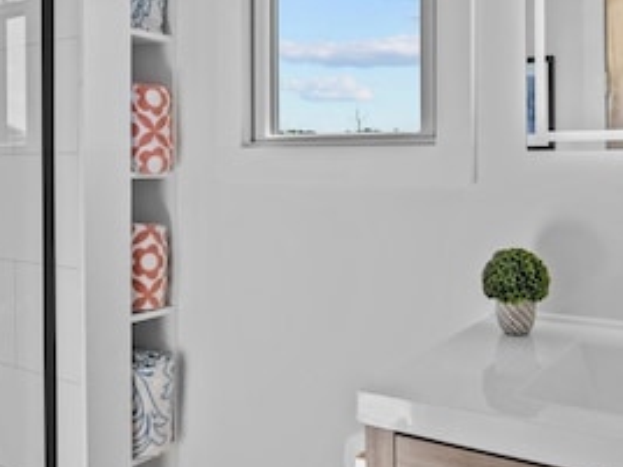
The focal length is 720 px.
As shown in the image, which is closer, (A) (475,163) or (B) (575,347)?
(B) (575,347)

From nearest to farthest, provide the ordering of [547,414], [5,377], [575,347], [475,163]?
[547,414] < [575,347] < [475,163] < [5,377]

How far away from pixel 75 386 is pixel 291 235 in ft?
2.12

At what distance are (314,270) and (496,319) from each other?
1.78ft

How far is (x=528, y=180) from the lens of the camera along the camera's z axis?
1.45m

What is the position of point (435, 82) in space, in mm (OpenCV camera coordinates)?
(284, -345, 1578)

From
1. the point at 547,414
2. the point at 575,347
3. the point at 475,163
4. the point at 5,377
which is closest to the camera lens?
the point at 547,414

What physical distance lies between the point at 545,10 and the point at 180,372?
1417 millimetres

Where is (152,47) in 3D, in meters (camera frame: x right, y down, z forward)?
(-0.46, -0.55, 2.10)

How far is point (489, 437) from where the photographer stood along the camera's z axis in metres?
0.95

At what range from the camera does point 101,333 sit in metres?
1.89

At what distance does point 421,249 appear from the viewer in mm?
1621

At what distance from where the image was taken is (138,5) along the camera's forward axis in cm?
195

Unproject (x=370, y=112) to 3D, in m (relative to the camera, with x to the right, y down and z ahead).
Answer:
(0.15, -0.30, 1.74)

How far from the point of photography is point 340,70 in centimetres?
179

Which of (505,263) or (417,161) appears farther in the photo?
(417,161)

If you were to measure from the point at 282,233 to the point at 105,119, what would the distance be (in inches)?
20.9

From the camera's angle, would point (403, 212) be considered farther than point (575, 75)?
Yes

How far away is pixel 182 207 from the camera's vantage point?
6.81 ft

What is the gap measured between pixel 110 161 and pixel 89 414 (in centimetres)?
63

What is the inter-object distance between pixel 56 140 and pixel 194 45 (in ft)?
1.46

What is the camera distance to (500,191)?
4.88 feet

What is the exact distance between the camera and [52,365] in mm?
1918
